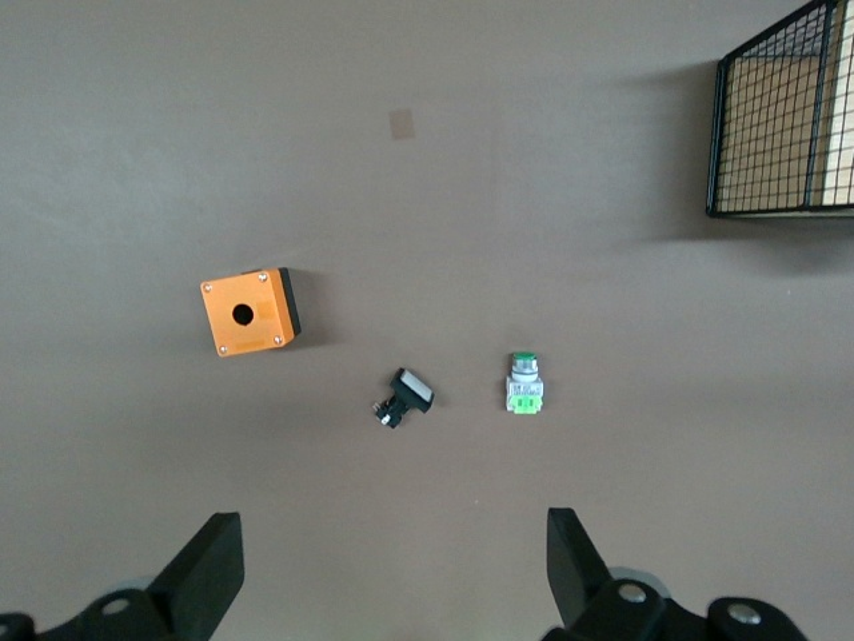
I'd like the distance from the camera to the orange box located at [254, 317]. Use centimetres. No need to be exact. Say it as you would aloud. Answer: Fifty-one centimetres.
Does the orange box appear on the right-hand side relative to the gripper? Yes or no? Answer: No.
In the gripper's frame of reference, is the orange box up or down from the jaws' axis, and how much, in centimetres? No need to be exact. Say it as you would aloud. Answer: Up: four centimetres.
